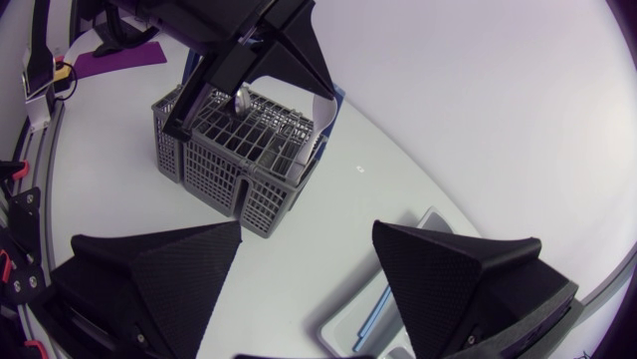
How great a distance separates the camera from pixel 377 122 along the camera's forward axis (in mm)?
759

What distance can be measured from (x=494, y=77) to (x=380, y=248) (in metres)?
0.668

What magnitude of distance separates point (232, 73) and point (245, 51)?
1.5cm

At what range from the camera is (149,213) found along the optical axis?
253 millimetres

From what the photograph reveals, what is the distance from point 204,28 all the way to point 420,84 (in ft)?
2.315

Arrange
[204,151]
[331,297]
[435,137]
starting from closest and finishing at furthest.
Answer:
[204,151] → [331,297] → [435,137]

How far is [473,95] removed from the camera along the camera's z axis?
50.5 cm

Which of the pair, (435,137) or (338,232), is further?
(435,137)

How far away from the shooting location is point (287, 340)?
8.39 inches

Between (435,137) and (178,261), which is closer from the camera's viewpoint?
(178,261)

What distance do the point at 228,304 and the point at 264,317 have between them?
46 millimetres

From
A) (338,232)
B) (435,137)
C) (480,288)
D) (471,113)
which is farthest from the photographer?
(435,137)

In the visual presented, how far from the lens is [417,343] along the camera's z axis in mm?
58

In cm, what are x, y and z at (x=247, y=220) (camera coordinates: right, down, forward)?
(-8.4, 7.2, 29.5)

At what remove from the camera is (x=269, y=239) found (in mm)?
309

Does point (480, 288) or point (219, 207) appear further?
point (219, 207)

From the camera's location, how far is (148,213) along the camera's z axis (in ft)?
0.826

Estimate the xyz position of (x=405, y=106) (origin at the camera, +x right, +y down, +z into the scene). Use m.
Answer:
(0.314, -0.202, 0.672)

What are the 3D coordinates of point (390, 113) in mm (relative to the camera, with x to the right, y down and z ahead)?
(275, -185, 716)

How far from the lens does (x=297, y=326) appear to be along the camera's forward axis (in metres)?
0.231

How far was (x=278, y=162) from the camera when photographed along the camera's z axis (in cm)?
25.2

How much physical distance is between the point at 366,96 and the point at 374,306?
2.209 feet

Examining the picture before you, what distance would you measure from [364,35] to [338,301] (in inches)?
31.26
